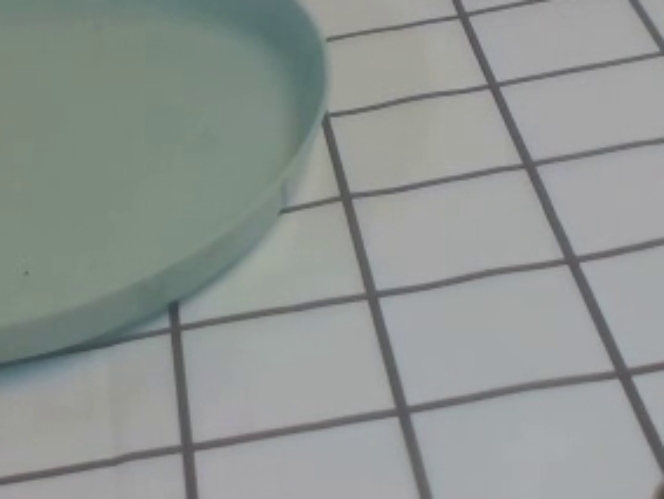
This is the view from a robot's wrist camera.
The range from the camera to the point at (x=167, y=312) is 0.355 m.
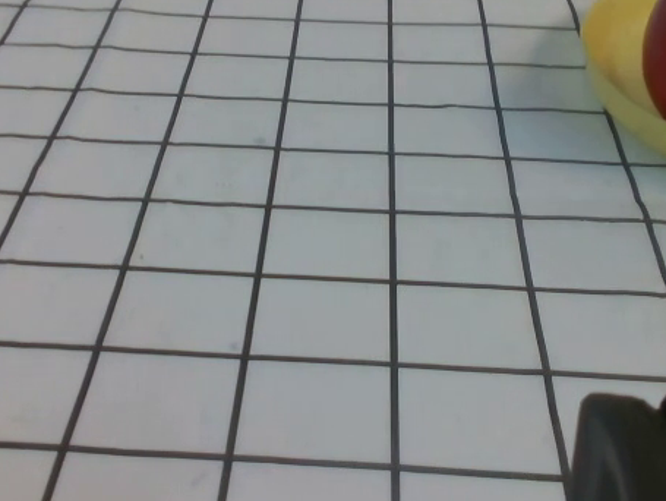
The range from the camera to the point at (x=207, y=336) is 0.295 m.
